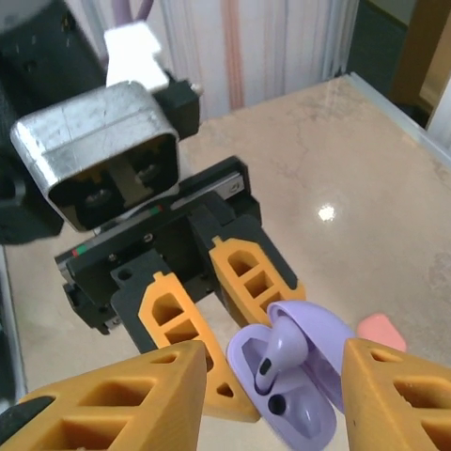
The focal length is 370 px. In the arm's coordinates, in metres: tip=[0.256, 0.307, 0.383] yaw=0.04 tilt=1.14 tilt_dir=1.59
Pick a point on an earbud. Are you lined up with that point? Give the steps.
Earbud: at (287, 349)
Going straight down, the gripper lands at: (271, 394)
Gap right in the image ≈ 0.004 m
Gap up in the image ≈ 0.010 m
Image right, in the arm's axes = (cos(yaw), sin(yaw)) = (cos(0.04), sin(0.04)) = (0.999, 0.040)
Image up, in the arm's axes = (-sin(yaw), cos(yaw)) = (-0.040, 0.999)
Move = gap right * image right + gap up * image up = 0.004 * (0.999, 0.040) + 0.010 * (-0.040, 0.999) = (0.004, 0.010) m
New position = tip + move = (0.256, 0.307) + (0.004, 0.010) = (0.260, 0.317) m
Length of the move = sqrt(0.004^2 + 0.010^2) = 0.011 m
Lined up (within 0.02 m)? 0.011 < 0.02, so yes
